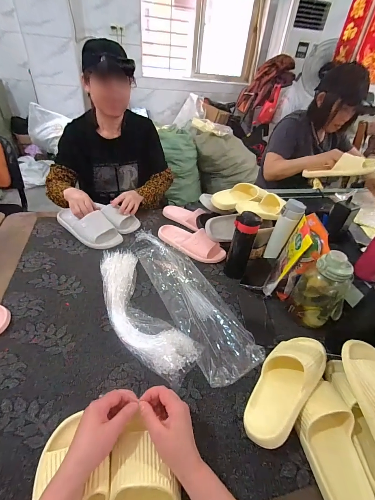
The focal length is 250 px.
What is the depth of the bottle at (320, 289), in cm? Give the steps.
Opposite edges: (337, 250), (308, 327)
Real size across the line of sight: about 20.9 cm
Size in pixels = sqrt((337 - 308)^2 + (327 - 250)^2) = 82 px
Distance = focal length * real size / size in pixels = 250 * 20.9 / 82 = 63.7 cm
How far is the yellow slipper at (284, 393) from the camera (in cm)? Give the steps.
Opposite edges: (313, 339), (253, 442)
Real size across the line of sight: about 24.3 cm
Size in pixels = sqrt((313 - 253)^2 + (442 - 339)^2) = 119 px
Distance = focal length * real size / size in pixels = 250 * 24.3 / 119 = 51.1 cm
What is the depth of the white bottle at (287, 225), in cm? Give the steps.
Opposite edges: (299, 201), (265, 258)
Real size across the line of sight: about 21.6 cm
Size in pixels = sqrt((299 - 265)^2 + (258 - 201)^2) = 66 px
Distance = focal length * real size / size in pixels = 250 * 21.6 / 66 = 81.8 cm
